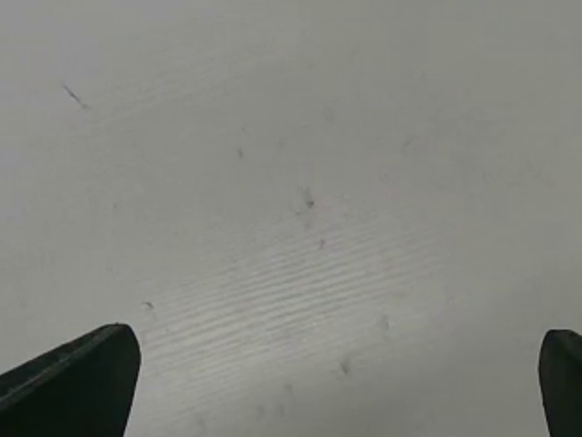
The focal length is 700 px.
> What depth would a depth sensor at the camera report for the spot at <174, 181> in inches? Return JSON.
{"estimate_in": 14.5}
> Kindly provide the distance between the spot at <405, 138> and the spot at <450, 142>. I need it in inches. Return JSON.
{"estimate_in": 0.9}
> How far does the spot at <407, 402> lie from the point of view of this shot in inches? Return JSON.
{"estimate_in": 13.4}
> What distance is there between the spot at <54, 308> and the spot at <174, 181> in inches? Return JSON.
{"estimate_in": 3.4}
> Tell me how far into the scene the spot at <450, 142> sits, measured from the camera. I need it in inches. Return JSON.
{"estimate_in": 14.4}
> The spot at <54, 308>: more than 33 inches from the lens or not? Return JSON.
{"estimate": false}
